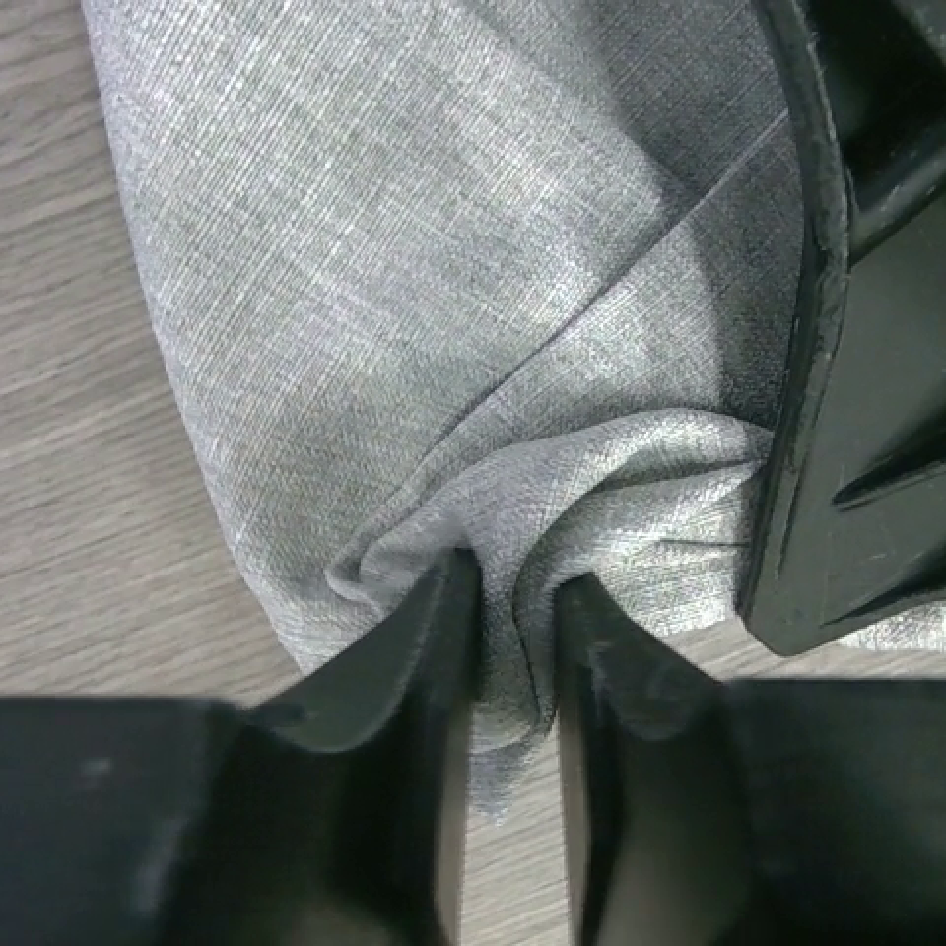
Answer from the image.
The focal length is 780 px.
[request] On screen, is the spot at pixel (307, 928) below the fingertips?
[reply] yes
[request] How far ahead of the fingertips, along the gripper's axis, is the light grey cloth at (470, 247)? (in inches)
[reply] approx. 1.6 in
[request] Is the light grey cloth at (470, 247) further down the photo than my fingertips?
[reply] no
